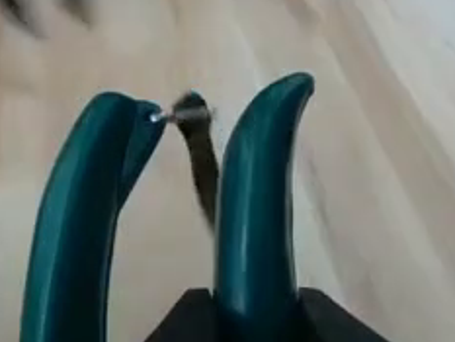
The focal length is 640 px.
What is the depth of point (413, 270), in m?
0.250
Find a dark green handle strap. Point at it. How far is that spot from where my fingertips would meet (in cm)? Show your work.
Where the fingertips would meet: pixel (255, 318), depth ≈ 11.0 cm
Dark green handle strap: pixel (116, 135), depth ≈ 10.5 cm
Forward = object depth - fingertip depth = 10.5 - 11.0 = -0.5 cm
Right of the fingertips ≈ -2.3 cm
Down from the fingertips ≈ -3.1 cm
Distance = √(forward² + right² + down²) = √((-0.5)² + (-2.3)² + (-3.1)²) = 3.9 cm
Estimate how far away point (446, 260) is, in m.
0.251
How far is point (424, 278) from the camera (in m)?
0.247
